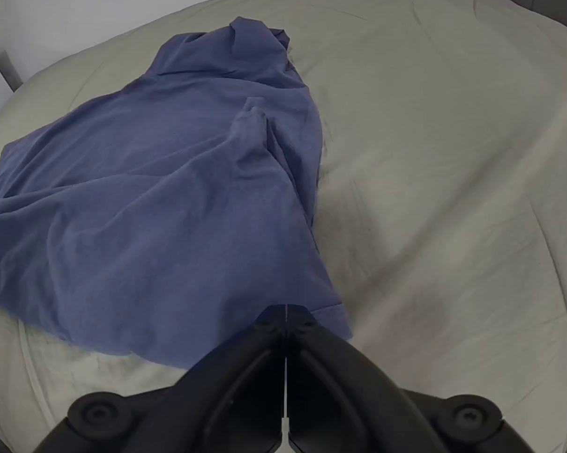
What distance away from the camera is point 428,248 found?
15.5 centimetres

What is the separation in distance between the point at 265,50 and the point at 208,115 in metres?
0.104

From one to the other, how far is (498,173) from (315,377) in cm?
21.0

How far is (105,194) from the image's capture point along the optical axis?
19.9 centimetres

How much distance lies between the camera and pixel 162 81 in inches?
10.74

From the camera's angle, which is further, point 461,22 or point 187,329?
point 461,22

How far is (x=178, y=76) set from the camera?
269 mm

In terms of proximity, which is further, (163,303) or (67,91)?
(67,91)

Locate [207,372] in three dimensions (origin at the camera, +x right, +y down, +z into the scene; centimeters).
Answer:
(-2.1, 4.2, 6.7)

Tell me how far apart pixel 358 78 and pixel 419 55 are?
0.108 meters

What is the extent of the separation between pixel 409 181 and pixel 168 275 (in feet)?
0.589

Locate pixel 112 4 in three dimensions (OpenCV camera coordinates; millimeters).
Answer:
(-683, -831, 638)

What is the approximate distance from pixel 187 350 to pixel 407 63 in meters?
0.357

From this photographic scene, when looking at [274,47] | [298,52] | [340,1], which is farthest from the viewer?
[340,1]

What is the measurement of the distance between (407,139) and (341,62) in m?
0.146

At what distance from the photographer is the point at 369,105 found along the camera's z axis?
0.226 metres

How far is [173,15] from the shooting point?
24.22 inches

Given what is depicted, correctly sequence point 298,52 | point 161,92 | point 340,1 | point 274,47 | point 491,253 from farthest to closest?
point 340,1 > point 298,52 > point 161,92 > point 274,47 > point 491,253

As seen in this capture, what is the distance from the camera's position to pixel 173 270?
161 mm

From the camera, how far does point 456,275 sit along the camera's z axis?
0.144 meters

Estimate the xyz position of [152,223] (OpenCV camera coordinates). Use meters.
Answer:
(-0.092, 0.000, 0.172)

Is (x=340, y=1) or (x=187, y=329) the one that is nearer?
(x=187, y=329)

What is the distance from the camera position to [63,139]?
28.1 cm
